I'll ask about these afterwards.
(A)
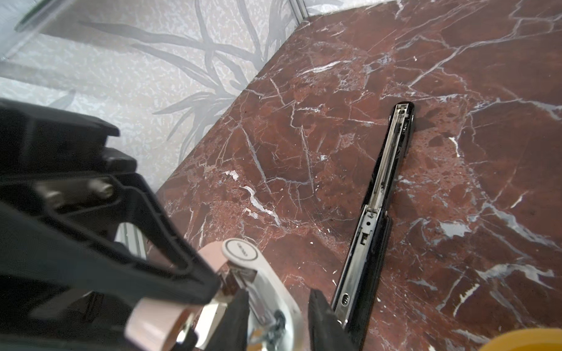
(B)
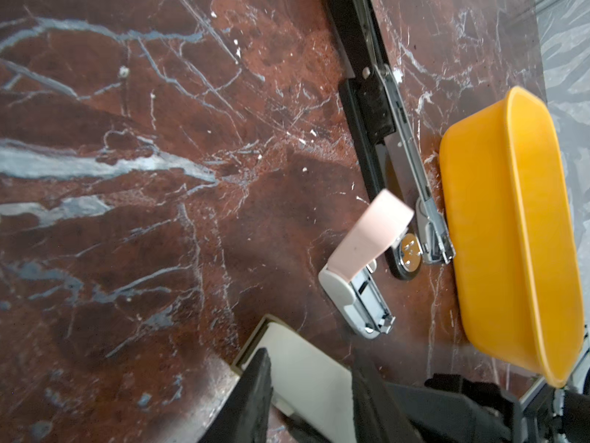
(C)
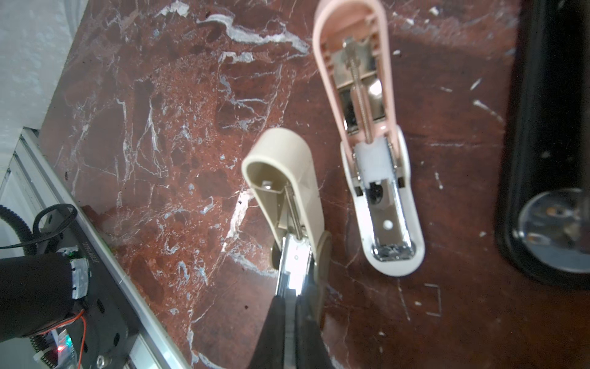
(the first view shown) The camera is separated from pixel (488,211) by 19.3 cm.
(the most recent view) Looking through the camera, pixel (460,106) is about 10.4 cm away.
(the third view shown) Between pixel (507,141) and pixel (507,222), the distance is 3.4 cm.
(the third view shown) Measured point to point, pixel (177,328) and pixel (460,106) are 23.0 cm apart.
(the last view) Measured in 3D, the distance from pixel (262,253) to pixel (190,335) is 8.6 cm.
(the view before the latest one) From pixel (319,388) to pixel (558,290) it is 34.0 cm.
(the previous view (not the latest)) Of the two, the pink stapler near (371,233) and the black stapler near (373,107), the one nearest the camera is the pink stapler.
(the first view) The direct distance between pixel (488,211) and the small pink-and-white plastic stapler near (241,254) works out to 22.5 cm.
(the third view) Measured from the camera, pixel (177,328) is 16.2 cm away.
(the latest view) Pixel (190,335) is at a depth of 15.6 cm.
